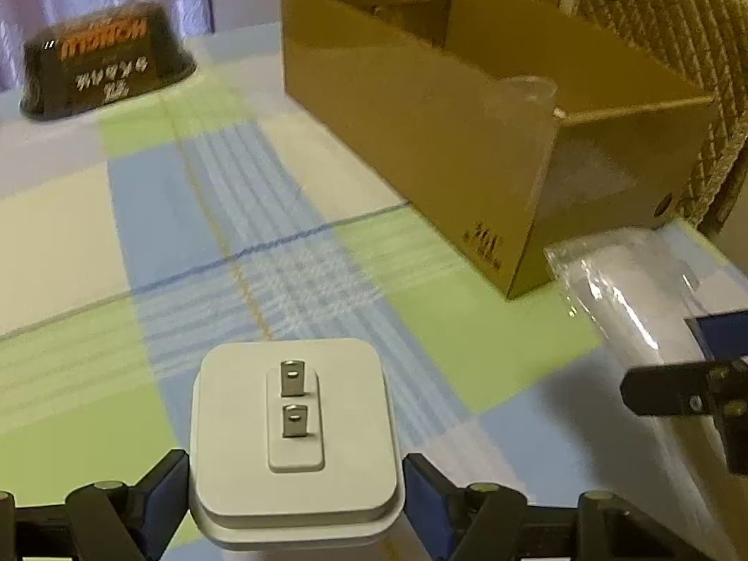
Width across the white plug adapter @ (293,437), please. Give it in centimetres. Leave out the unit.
5.5

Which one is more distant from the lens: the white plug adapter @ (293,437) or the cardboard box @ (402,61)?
cardboard box

